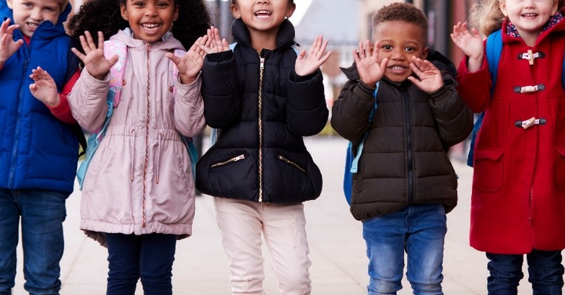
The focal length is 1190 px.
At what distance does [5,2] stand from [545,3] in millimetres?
2247

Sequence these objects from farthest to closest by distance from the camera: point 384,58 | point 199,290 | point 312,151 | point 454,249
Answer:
1. point 312,151
2. point 454,249
3. point 199,290
4. point 384,58

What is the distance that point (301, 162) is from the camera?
4.79 m

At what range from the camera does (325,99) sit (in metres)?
4.73

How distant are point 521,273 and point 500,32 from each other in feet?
3.24

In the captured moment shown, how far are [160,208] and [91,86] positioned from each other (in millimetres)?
551

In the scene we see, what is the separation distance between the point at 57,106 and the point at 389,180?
1.34 m

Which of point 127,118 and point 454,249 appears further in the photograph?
point 454,249

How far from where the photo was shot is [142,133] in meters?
4.75

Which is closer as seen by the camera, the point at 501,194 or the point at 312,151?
the point at 501,194

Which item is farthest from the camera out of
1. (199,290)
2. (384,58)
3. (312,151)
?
(312,151)

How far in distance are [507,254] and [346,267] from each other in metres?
3.35

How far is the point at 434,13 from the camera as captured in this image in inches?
822

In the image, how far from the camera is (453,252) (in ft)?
29.0

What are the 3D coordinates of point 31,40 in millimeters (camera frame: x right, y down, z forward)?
(-1022, -438, 4856)

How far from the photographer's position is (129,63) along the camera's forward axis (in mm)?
4806

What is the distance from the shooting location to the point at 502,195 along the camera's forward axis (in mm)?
4726

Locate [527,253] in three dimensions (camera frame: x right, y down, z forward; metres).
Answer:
(0.96, 0.42, 4.70)

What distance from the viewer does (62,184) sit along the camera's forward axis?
15.8 ft

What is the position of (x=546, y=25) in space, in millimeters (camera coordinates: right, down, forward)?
(1065, -492, 4784)

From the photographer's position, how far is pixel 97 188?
472cm

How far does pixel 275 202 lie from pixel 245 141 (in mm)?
271
